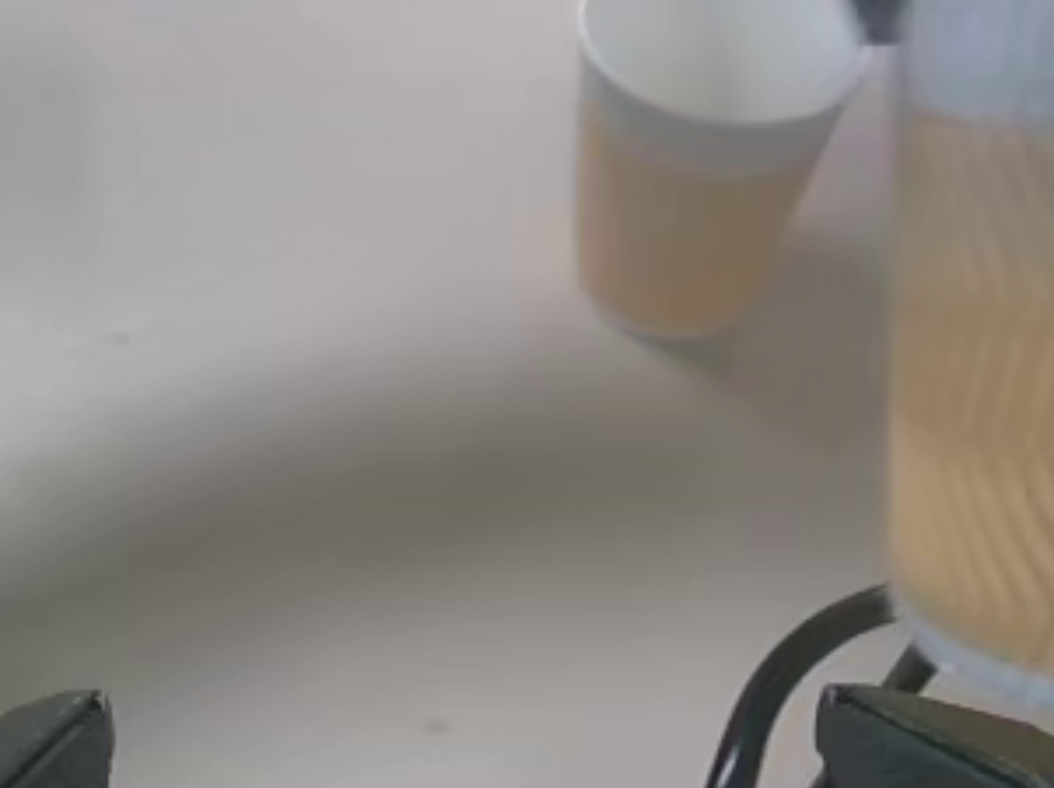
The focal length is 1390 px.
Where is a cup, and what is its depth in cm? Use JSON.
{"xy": [723, 47], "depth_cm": 35.0}
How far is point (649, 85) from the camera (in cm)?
34.8
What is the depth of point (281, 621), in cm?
35.0
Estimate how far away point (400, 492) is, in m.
0.370
